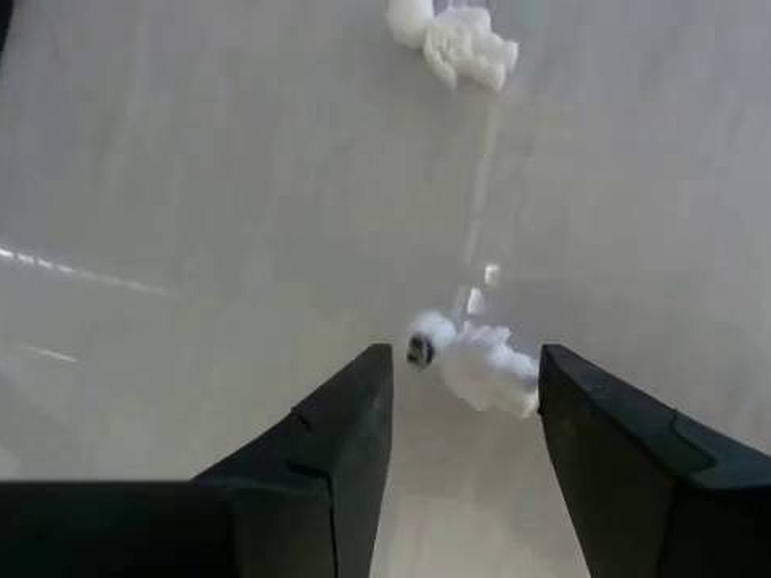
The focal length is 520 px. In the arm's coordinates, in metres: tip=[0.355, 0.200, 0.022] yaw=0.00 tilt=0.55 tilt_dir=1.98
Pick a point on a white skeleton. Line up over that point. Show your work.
White skeleton: pixel (471, 357)
Going straight down, the gripper lands at: (485, 374)
Error right in the picture ≈ -0.004 m
Error up in the picture ≈ 0.004 m
Picture right, in the arm's axes = (cos(yaw), sin(yaw)) = (cos(0.00), sin(0.00)) = (1.000, 0.000)
Picture up, in the arm's axes = (-sin(yaw), cos(yaw)) = (0.000, 1.000)
Move = error right × picture right + error up × picture up = -0.004 × (1.000, 0.000) + 0.004 × (0.000, 1.000) = (-0.004, 0.004) m
New position = tip + move = (0.355, 0.200) + (-0.004, 0.004) = (0.351, 0.204) m
Distance to move = √((-0.004)² + 0.004²) = 0.006 m
Lined up before moving (within 0.02 m)? 0.006 < 0.02, so yes
